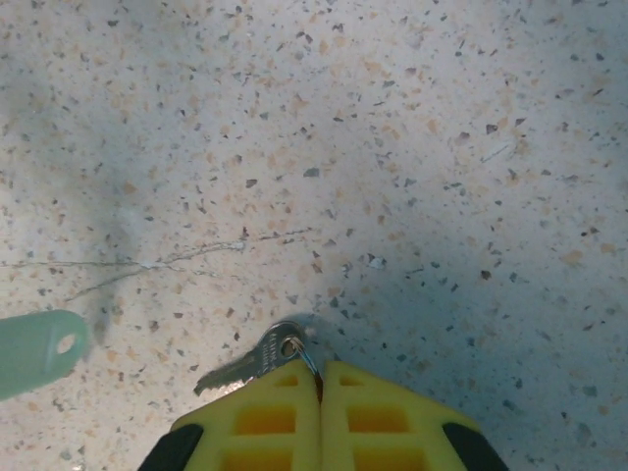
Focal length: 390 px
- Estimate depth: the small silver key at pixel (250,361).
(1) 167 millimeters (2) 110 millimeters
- 2
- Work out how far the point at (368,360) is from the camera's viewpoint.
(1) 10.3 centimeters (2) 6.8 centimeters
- 1
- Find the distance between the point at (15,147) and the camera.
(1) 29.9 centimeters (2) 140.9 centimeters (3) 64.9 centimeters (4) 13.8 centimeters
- 4
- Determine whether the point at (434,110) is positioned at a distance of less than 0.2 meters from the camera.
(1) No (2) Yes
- 2
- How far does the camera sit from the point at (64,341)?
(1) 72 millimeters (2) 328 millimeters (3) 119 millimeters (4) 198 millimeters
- 3
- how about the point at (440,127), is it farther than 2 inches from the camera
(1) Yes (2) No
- 1
